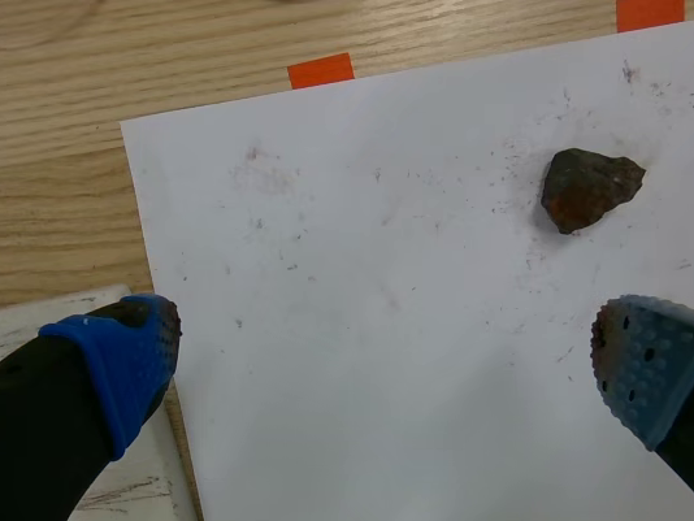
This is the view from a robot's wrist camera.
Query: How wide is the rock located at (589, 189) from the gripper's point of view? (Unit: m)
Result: 0.027
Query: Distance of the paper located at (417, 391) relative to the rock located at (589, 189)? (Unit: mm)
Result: 86
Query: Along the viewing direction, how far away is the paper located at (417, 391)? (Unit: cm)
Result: 18.2
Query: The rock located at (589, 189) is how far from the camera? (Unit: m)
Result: 0.152
